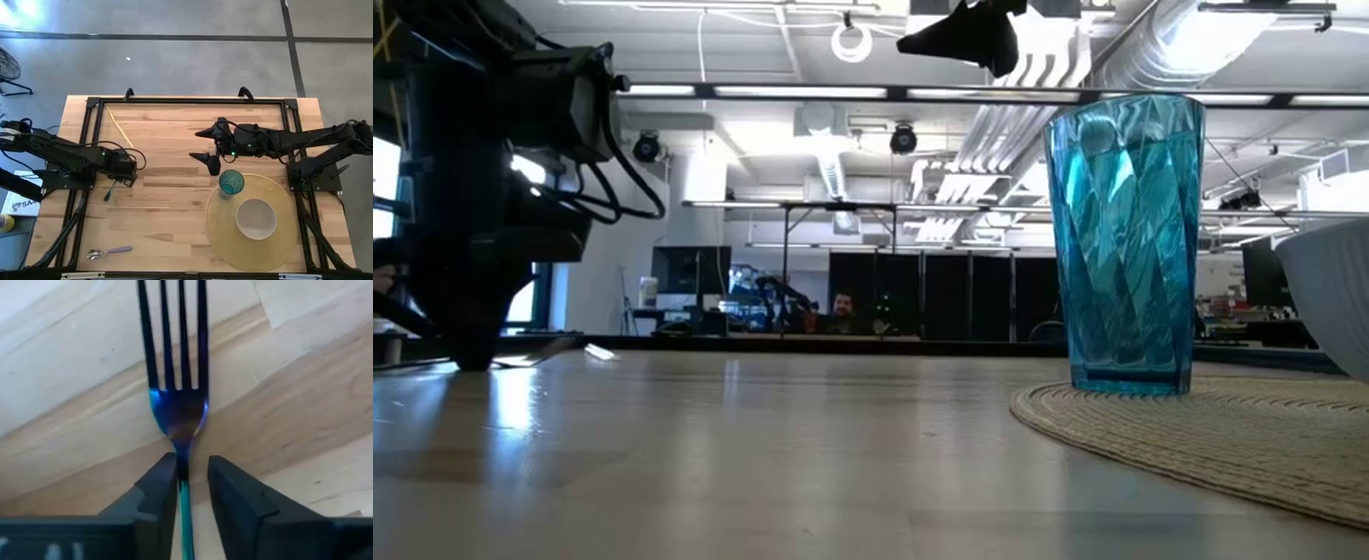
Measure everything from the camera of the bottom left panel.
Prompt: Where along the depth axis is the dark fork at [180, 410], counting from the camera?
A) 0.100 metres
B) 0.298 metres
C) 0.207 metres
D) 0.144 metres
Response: A) 0.100 metres

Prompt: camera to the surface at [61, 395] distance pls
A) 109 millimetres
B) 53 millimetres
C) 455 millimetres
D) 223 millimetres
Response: A) 109 millimetres

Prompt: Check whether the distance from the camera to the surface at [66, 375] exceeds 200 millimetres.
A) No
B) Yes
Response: A) No

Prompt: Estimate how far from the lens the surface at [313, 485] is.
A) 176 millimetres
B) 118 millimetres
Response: B) 118 millimetres

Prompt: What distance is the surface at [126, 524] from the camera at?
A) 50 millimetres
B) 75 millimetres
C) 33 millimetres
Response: C) 33 millimetres

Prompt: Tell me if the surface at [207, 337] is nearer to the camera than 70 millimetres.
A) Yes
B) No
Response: B) No

